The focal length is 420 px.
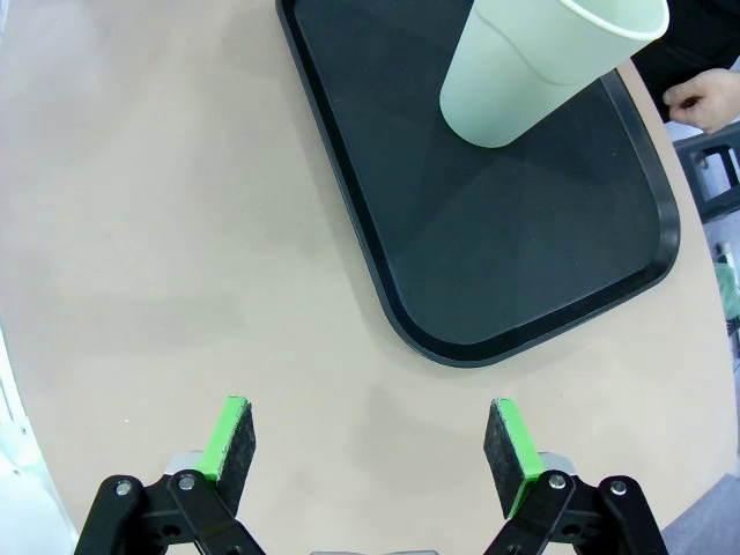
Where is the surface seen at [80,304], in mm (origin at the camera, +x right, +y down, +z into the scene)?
(-211, 13, 253)

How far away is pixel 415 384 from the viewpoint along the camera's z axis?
0.272 meters

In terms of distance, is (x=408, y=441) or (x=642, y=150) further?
(x=642, y=150)

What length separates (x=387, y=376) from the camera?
10.64 inches

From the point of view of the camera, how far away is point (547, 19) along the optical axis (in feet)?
0.433

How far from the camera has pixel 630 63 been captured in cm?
31.4

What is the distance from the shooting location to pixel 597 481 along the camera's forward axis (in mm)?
279

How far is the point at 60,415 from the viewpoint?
0.804 feet

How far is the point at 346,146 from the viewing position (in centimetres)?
27.4

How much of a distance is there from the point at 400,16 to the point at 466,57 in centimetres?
12.2

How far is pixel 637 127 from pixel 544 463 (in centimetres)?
33.0

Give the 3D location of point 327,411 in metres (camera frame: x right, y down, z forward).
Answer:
(-0.028, 0.081, 0.265)

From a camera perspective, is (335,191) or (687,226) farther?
(687,226)

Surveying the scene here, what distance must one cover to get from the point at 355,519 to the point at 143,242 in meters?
0.242

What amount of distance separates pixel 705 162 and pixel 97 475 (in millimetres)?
1983

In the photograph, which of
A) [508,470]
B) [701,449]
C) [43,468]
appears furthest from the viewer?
[701,449]

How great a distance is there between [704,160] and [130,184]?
1.885 meters

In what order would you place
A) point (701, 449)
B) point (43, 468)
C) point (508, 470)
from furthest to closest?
point (701, 449)
point (43, 468)
point (508, 470)

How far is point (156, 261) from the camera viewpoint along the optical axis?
261 millimetres

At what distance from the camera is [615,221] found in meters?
0.291

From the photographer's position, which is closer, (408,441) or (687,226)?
(408,441)

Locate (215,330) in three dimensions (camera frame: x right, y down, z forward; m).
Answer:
(-0.102, 0.028, 0.262)

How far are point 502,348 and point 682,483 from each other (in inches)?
10.19
